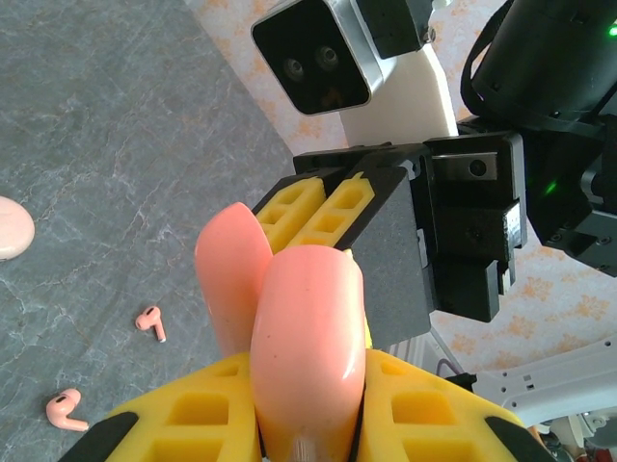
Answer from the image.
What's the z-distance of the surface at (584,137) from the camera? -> 7.0 in
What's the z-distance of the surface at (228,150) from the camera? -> 21.5 in
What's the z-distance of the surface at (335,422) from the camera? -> 2.4 in
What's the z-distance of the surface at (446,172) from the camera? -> 5.5 in
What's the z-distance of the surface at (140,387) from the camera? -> 12.1 in
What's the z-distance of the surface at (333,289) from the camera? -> 2.6 in
